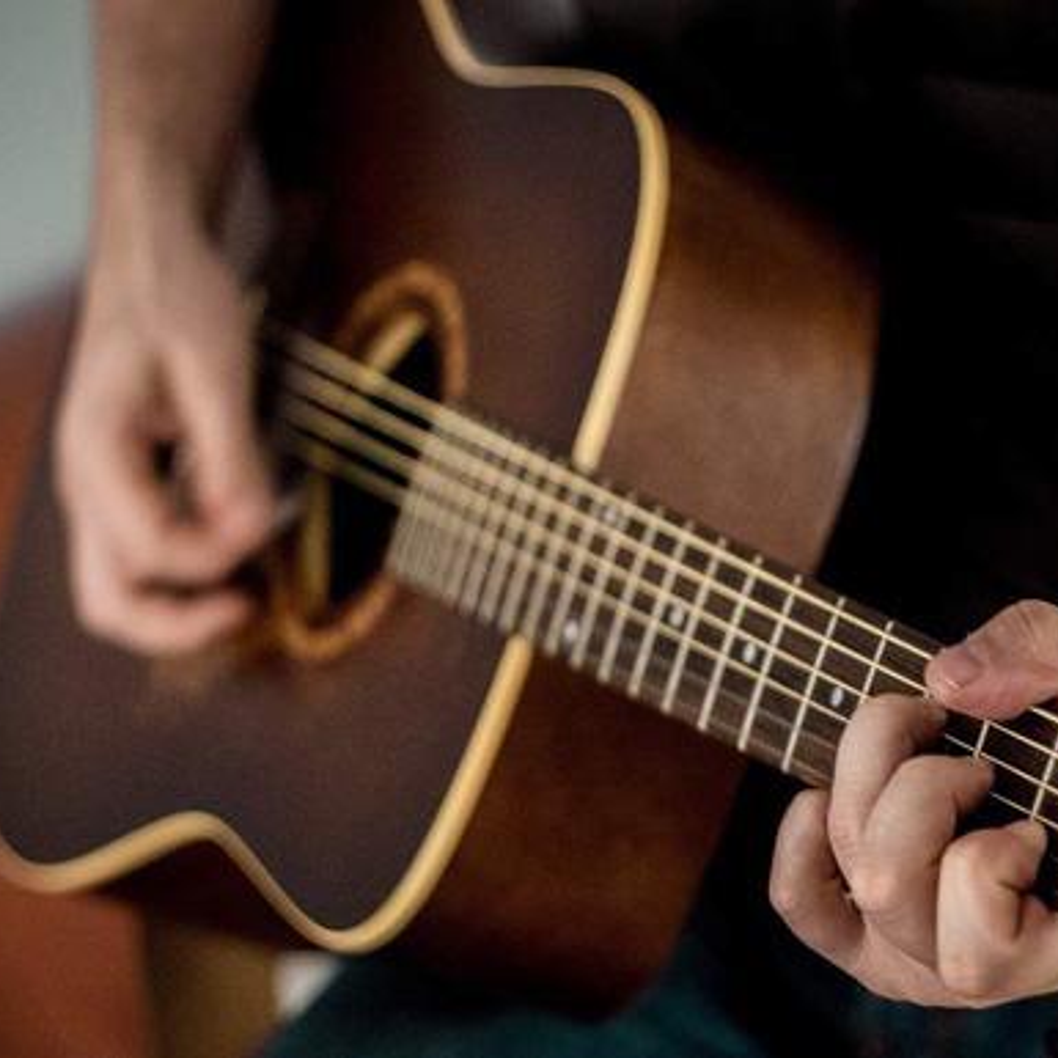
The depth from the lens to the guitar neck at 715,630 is 53 cm.
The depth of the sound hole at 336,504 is 75 cm.
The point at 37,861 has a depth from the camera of 84 cm.
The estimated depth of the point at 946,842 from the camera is 47 cm.
